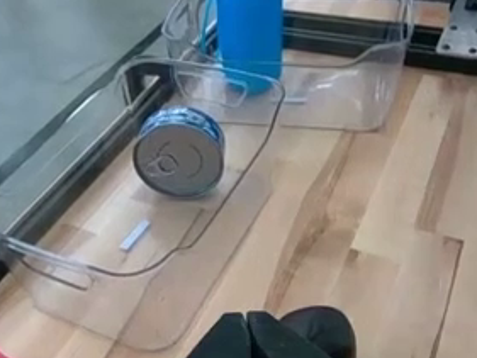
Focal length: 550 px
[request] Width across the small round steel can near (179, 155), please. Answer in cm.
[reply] roughly 8.4 centimetres
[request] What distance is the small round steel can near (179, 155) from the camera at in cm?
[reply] roughly 51.0 centimetres
